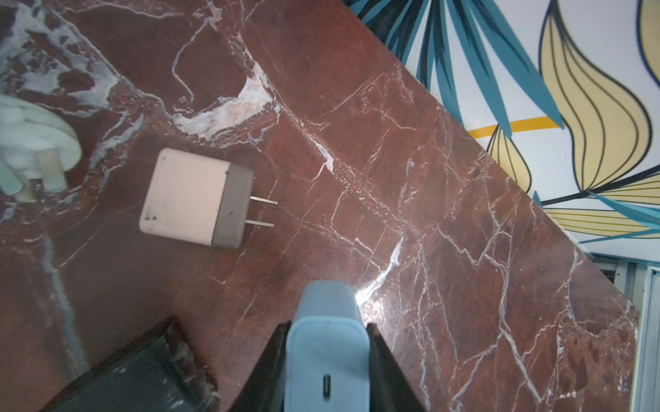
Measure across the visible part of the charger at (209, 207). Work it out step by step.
True span ~ 4.0 cm
Edge pixels: (201, 243), (220, 160)
Span in the image = sqrt((220 - 201)**2 + (243 - 160)**2) = 85 px
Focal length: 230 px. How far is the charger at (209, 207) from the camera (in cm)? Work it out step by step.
Depth = focal length * true span / span in the image = 230 * 4.0 / 85 = 10.8 cm
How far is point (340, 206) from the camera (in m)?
0.169
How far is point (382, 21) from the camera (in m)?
0.242
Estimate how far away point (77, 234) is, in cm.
11.7
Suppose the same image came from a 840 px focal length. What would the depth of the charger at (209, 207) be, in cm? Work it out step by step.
Depth = focal length * true span / span in the image = 840 * 4.0 / 85 = 39.5 cm
